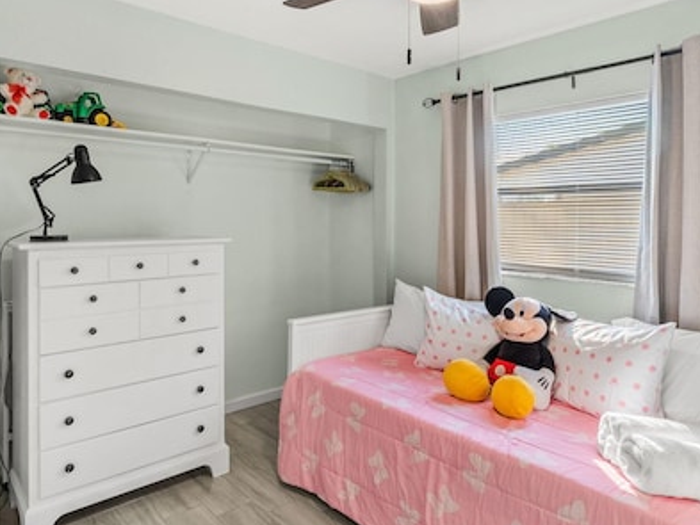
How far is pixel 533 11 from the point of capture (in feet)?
8.23

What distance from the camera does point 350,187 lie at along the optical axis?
11.6 ft

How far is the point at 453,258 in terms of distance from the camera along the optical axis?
323 centimetres

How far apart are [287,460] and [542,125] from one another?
2.34m

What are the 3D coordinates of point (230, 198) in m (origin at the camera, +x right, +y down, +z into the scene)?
(-0.83, -0.45, 3.35)

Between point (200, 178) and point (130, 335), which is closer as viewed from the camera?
point (130, 335)

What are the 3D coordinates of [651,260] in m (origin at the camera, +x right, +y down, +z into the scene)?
(1.42, -0.02, 2.50)

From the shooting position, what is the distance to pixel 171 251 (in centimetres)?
244

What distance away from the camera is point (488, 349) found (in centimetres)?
267

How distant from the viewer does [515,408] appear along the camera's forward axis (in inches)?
84.6

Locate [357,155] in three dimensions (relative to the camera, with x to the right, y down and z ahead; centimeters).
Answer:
(5, -85, 388)

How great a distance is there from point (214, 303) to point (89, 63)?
134 centimetres

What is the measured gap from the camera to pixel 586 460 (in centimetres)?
184

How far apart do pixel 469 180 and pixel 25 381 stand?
256 cm

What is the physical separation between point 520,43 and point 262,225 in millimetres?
2043

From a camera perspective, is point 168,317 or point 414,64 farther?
point 414,64

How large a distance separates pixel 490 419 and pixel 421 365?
27.1 inches

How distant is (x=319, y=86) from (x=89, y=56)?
4.66 ft

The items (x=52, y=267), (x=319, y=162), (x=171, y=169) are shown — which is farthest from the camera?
(x=319, y=162)

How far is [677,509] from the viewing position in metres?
1.57

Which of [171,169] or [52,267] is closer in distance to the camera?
[52,267]

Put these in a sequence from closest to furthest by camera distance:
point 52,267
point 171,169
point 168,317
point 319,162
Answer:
point 52,267 → point 168,317 → point 171,169 → point 319,162

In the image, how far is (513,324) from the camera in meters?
2.45
